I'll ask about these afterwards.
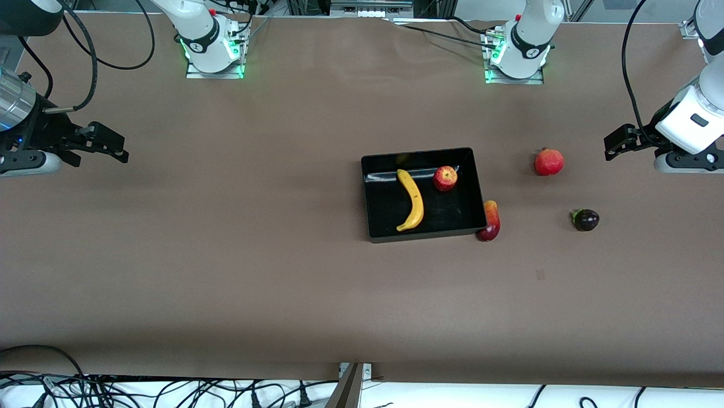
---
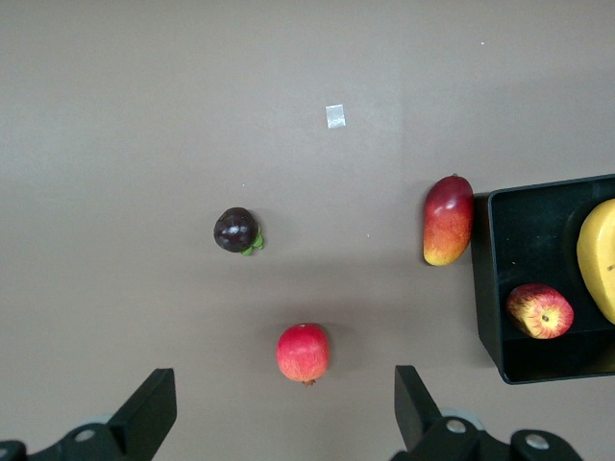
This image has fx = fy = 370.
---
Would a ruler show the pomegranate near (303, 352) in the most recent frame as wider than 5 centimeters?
Yes
